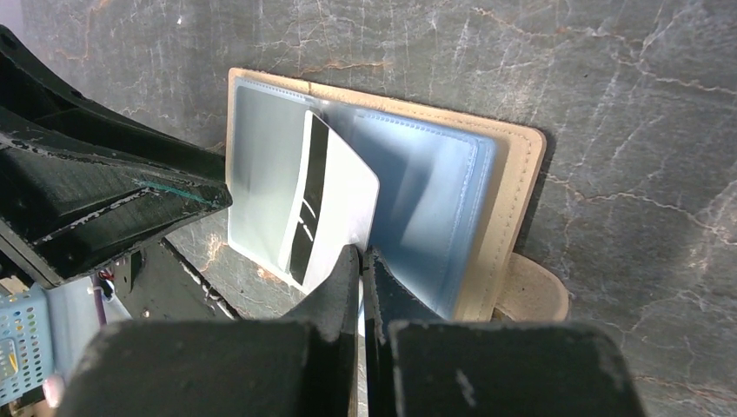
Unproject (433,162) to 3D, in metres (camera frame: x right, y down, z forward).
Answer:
(0.023, -0.017, 0.132)

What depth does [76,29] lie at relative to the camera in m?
0.340

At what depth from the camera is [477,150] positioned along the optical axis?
4.76 inches

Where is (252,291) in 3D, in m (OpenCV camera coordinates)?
(-0.070, 0.050, 0.230)

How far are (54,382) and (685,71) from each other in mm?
882

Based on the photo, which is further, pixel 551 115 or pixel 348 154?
pixel 348 154

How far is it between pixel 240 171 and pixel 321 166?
6.4 cm

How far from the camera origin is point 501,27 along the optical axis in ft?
0.378

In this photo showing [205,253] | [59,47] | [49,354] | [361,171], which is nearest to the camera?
[361,171]

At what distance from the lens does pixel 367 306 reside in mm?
89

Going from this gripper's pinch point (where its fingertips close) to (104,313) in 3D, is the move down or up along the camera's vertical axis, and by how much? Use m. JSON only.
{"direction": "down", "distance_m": 0.095}

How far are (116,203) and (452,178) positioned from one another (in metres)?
0.148

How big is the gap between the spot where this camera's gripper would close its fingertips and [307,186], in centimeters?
4.4

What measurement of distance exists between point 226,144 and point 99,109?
6.3cm

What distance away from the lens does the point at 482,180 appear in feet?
0.398

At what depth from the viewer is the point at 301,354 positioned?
3.4 cm

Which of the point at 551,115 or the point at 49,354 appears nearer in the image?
the point at 551,115

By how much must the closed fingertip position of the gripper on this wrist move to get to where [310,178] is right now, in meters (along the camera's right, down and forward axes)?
(-0.024, -0.031, 0.020)

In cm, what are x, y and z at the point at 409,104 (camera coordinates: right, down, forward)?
(1.6, -3.8, 13.7)

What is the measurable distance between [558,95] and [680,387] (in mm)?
88

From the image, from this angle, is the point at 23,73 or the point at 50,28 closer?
the point at 23,73

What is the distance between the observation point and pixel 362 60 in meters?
0.150

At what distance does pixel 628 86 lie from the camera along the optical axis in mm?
98

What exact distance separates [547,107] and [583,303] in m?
0.061

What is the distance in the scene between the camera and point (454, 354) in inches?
1.28

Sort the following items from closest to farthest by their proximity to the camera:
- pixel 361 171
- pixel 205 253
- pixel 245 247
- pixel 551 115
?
1. pixel 551 115
2. pixel 361 171
3. pixel 245 247
4. pixel 205 253

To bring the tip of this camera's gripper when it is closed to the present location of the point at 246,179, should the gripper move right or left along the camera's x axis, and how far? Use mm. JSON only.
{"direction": "left", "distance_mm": 64}
